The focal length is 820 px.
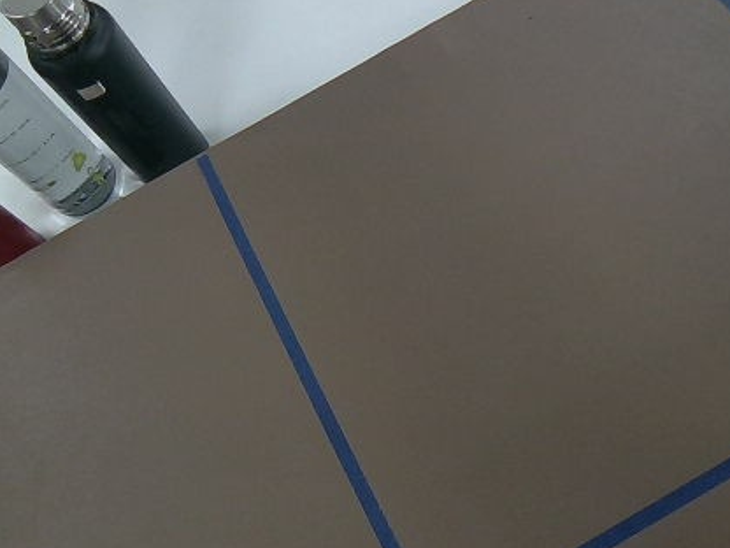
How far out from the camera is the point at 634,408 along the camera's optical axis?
48.6 cm

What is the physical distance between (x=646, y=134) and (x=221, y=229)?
315 mm

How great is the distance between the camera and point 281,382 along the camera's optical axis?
0.55m

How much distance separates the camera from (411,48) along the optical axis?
64.8cm

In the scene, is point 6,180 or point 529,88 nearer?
point 529,88

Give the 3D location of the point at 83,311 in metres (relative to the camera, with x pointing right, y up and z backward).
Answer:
(-0.208, -0.028, -0.619)

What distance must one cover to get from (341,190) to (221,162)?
0.10m

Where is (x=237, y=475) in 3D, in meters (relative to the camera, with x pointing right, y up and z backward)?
(-0.083, -0.131, -0.533)

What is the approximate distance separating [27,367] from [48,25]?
244mm

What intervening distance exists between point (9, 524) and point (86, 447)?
70mm

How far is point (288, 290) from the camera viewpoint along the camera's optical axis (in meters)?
0.58

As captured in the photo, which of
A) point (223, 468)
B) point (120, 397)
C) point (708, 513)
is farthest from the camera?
point (120, 397)

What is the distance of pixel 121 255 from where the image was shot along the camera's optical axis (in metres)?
0.63

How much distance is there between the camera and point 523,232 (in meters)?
0.56

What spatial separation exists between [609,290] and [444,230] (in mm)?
121

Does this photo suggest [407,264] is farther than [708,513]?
Yes

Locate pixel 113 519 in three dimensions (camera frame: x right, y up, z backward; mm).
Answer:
(-165, -161, -542)

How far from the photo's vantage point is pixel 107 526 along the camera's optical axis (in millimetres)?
542

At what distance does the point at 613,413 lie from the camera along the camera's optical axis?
488 millimetres

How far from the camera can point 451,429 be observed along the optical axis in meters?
0.51

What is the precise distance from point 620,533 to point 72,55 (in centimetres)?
49.3

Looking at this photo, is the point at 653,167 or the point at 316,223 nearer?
the point at 653,167

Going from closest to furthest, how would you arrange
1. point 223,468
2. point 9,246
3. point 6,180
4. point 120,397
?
point 223,468
point 120,397
point 9,246
point 6,180
